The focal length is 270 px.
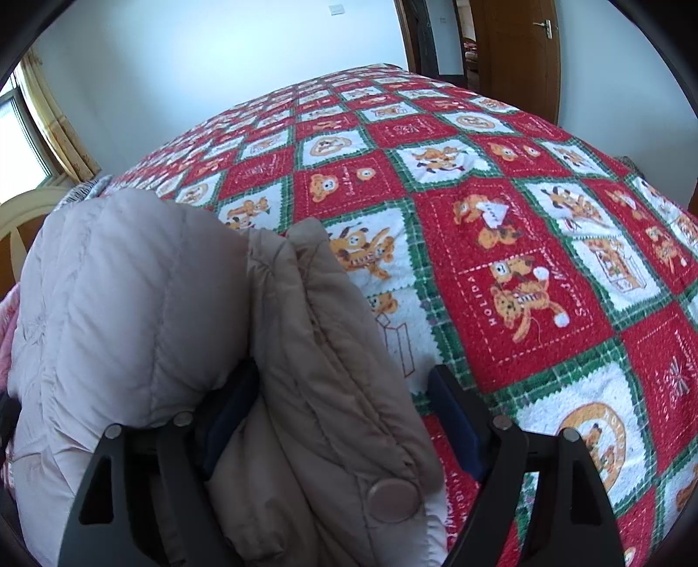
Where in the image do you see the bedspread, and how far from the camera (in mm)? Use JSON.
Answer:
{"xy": [502, 183], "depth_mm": 175}

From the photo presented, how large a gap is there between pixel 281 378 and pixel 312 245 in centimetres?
5.6

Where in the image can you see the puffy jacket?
[131,305]

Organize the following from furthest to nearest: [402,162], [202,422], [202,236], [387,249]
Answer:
[402,162]
[387,249]
[202,236]
[202,422]

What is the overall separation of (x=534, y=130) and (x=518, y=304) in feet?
0.99

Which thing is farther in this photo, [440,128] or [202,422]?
[440,128]

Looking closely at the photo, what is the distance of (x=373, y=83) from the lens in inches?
18.66

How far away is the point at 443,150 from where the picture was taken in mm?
221

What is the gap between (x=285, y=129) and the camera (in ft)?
1.21

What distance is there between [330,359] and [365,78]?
0.75 meters

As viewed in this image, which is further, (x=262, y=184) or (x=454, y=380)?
(x=262, y=184)

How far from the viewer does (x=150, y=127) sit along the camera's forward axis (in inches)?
54.61

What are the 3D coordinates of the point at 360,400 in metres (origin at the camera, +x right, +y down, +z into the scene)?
(0.006, 0.033, 0.082)

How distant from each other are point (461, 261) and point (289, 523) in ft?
0.50

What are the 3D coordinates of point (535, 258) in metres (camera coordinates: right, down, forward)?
(0.117, -0.024, 0.129)

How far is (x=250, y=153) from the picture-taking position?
1.107 ft

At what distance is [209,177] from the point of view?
1.058 ft

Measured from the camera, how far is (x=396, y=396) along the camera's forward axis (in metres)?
0.08

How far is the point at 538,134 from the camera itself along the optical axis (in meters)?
0.23
